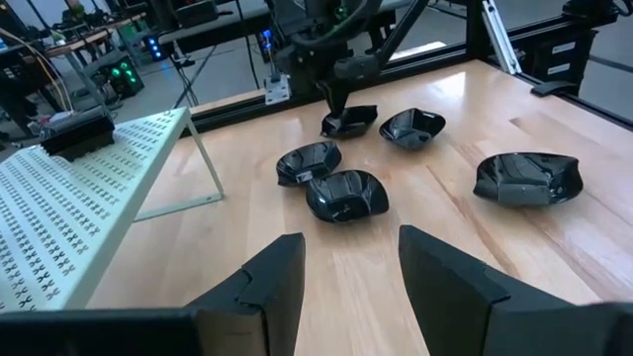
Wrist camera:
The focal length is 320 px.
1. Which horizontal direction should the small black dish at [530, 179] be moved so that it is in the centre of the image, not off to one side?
left
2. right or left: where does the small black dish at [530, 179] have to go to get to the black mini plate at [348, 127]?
left
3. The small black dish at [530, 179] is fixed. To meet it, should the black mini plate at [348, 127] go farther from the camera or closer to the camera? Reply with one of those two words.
closer
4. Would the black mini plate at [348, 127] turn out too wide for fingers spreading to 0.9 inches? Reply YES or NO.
YES
